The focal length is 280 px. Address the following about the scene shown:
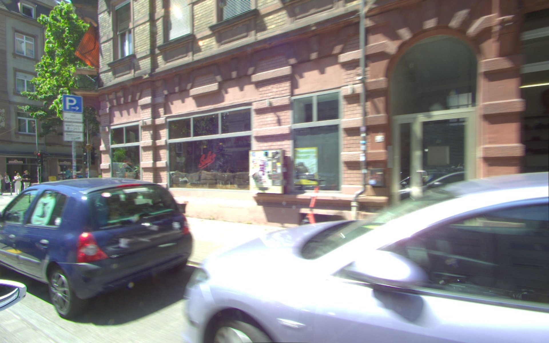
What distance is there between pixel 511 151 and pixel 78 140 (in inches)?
510

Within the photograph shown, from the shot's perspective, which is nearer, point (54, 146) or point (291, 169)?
point (291, 169)

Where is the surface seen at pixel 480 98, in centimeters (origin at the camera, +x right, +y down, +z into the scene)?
(350, -129, 477)

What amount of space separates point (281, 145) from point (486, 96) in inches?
162

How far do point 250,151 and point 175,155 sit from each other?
3.74 metres

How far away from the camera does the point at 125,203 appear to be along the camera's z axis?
3833mm

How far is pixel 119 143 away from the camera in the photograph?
11529mm

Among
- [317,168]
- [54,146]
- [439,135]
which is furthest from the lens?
[54,146]

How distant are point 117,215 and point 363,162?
4.50 metres

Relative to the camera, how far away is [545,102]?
8.46 m

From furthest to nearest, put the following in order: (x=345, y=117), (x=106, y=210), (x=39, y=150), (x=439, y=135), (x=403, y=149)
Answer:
(x=39, y=150) → (x=439, y=135) → (x=345, y=117) → (x=403, y=149) → (x=106, y=210)

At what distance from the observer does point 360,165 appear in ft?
19.2

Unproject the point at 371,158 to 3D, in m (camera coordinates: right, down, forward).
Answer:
(2.01, -0.36, 5.82)

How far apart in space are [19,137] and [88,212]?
31.6 meters

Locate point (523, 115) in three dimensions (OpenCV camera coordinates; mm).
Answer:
(7749, -1840, 8767)

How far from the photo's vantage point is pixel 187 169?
35.6ft

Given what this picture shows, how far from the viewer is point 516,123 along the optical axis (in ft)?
29.0

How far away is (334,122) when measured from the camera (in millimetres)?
6228

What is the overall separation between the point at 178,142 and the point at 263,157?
362 cm

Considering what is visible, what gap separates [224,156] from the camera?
603 inches

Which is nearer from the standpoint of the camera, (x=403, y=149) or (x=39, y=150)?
(x=403, y=149)

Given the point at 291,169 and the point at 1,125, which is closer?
the point at 291,169

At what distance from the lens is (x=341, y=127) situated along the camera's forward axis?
20.1 feet
